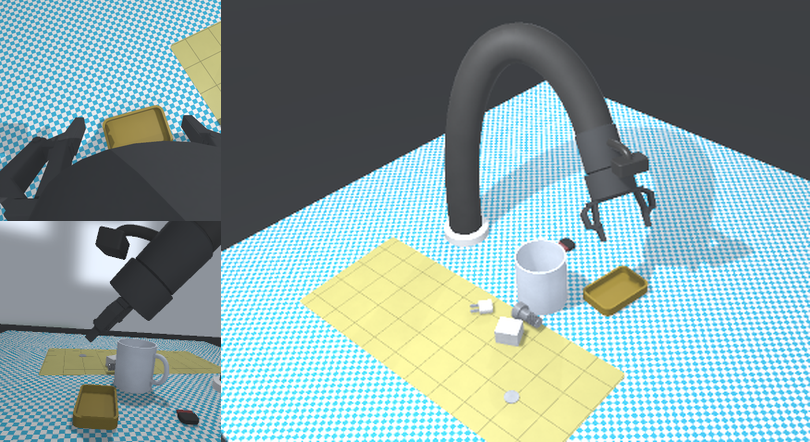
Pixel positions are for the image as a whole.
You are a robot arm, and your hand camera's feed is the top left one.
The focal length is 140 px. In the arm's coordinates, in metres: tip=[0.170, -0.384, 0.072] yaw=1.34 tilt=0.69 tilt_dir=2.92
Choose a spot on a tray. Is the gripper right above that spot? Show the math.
Tray: at (137, 127)
Where the gripper would land if it went straight down: (127, 130)
Gap right in the image ~ 0.017 m
Gap up in the image ~ 0.005 m
Image right, in the arm's axes = (cos(yaw), sin(yaw)) = (cos(1.34), sin(1.34)) = (0.229, 0.973)
Image up, in the arm's axes = (-sin(yaw), cos(yaw)) = (-0.973, 0.229)
Move = gap right * image right + gap up * image up = 0.017 * (0.229, 0.973) + 0.005 * (-0.973, 0.229) = (-0.001, 0.018) m
Goal = tip + move = (0.170, -0.384) + (-0.001, 0.018) = (0.169, -0.366) m
Length of the move = sqrt((-0.001)**2 + 0.018**2) = 0.018 m
Lined up (within 0.02 m)? 0.018 < 0.02, so yes
